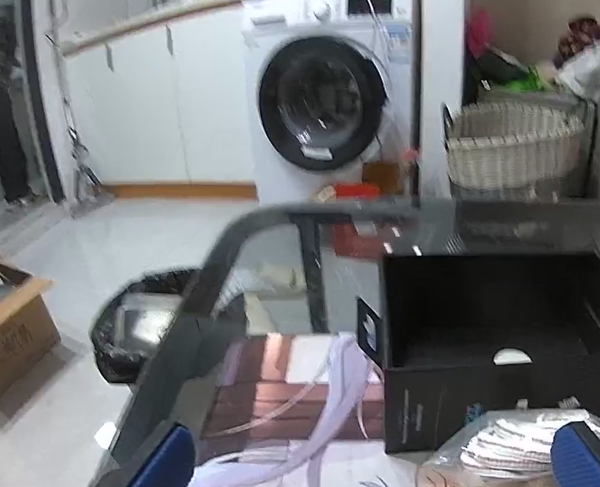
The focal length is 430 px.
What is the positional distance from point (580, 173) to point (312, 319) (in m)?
1.295

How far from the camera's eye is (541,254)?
0.277 meters

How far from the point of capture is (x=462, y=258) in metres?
0.287

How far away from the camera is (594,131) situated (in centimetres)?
122.9

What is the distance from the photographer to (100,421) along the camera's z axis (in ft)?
2.733

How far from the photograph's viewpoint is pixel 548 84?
4.306 ft

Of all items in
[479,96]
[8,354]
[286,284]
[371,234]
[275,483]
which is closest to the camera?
[275,483]

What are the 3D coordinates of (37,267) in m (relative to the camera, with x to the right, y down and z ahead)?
(-1.126, 0.059, 1.565)

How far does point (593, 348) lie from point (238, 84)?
156.5 cm

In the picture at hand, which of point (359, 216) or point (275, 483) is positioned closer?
point (275, 483)

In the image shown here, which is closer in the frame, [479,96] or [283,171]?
[479,96]

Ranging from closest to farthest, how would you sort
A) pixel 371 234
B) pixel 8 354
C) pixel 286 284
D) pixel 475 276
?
pixel 475 276 < pixel 286 284 < pixel 371 234 < pixel 8 354

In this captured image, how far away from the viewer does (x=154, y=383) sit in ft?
1.033

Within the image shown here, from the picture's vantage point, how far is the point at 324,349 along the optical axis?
1.059 feet

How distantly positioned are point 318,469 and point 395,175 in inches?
46.12

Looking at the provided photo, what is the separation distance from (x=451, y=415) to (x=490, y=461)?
0.256 ft

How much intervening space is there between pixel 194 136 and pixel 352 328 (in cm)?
159.6

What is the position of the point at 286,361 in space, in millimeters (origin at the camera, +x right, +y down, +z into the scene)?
(-11, 89, 315)

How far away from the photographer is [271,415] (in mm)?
270

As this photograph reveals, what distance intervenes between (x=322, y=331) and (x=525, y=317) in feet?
0.570

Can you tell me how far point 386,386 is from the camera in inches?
8.00

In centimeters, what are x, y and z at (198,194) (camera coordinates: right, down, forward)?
(-47.1, -23.0, 192.2)

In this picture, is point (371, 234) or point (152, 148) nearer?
point (371, 234)
